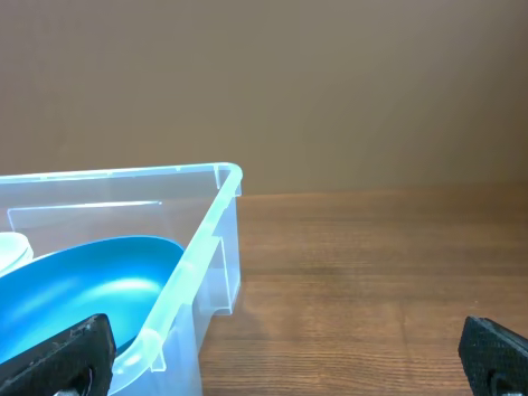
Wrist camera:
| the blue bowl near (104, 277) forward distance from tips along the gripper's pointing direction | 0.235 meters |
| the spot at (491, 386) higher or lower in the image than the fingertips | lower |
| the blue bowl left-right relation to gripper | left |
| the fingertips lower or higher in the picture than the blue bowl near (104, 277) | lower |
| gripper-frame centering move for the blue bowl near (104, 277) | 0.201 meters left, 0.158 meters down |
